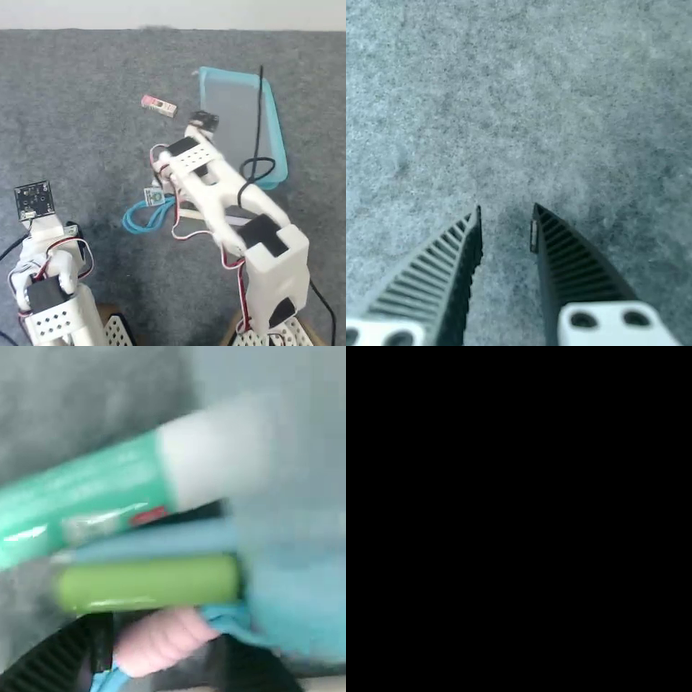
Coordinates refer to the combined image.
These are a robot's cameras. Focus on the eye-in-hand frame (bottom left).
> Hey, how wide's the pink rounded stick near (162, 638), in cm?
1.6 centimeters
> So how far is the pink rounded stick near (162, 638) from the green marker near (148, 581), in cm?
2.1 centimeters
> In the actual world, the green-and-white glue stick near (90, 501) is how far from the blue pen near (153, 544), in cm?
2.2 centimeters
> Give me the depth of the green marker near (148, 581). In cm, please.
11.1 centimeters
